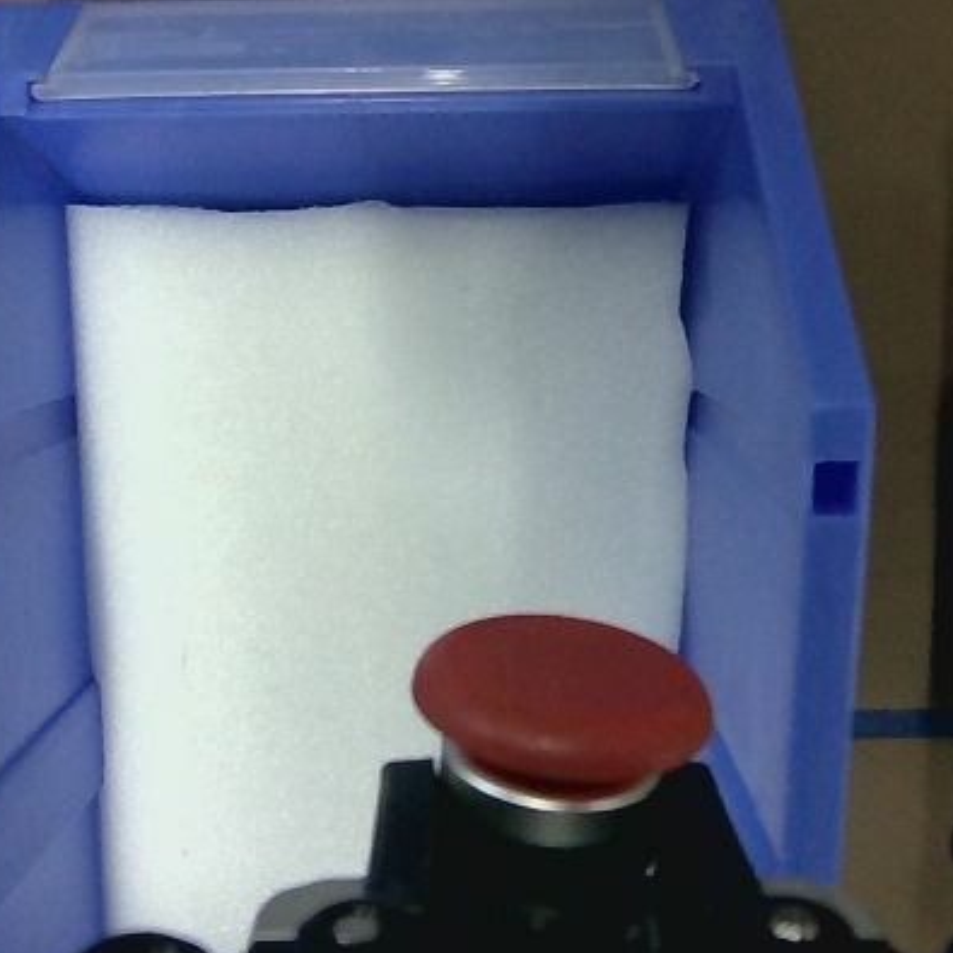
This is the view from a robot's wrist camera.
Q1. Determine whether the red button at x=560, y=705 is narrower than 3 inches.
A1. yes

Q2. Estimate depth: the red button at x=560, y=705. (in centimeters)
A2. 14.3 centimeters

